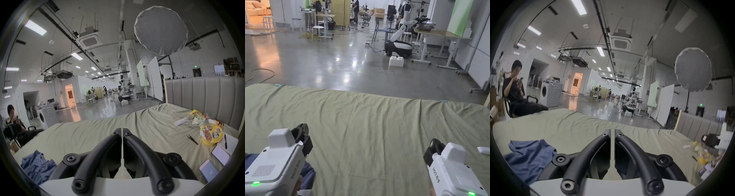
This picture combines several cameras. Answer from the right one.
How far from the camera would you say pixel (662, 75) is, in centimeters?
It's roughly 661.9cm from the lens.
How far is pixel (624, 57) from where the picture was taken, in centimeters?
I'd estimate 653.6cm.
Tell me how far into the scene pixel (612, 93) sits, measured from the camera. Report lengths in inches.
The camera is 302.0in from pixel (612, 93).
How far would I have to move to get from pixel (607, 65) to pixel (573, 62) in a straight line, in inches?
140.3in or so.
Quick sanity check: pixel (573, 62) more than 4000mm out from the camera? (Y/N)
Y
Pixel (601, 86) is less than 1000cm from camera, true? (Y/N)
Y
